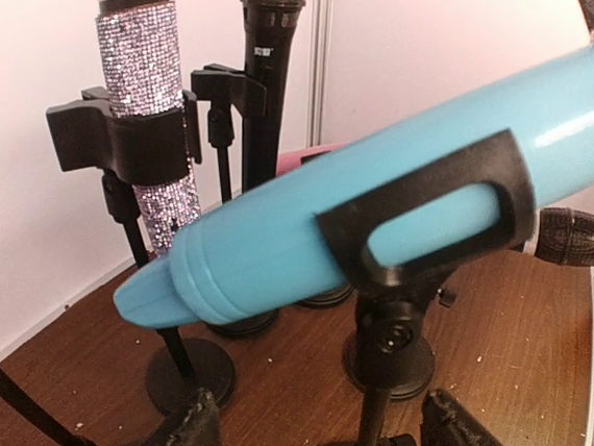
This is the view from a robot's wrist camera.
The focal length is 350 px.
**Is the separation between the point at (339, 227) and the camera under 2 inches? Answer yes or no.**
No.

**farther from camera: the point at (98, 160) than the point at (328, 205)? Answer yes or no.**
Yes.

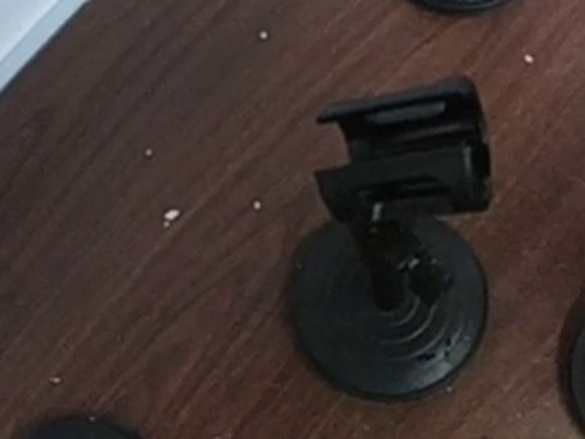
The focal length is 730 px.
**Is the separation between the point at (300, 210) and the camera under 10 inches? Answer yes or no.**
No.

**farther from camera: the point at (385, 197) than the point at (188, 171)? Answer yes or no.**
No.

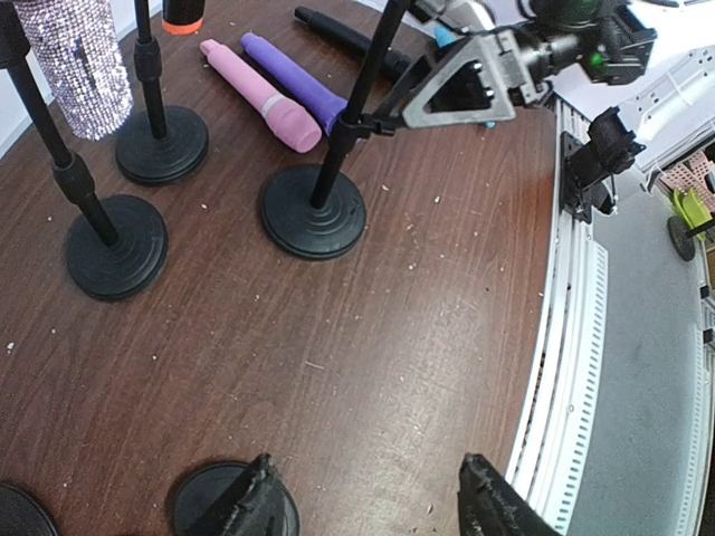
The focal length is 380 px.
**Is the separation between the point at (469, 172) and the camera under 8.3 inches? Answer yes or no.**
No.

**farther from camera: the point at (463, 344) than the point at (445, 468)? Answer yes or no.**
Yes.

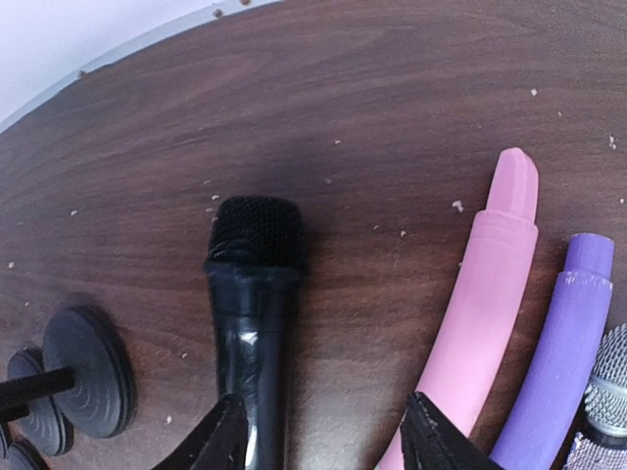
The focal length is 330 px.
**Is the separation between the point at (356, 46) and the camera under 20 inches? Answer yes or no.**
Yes.

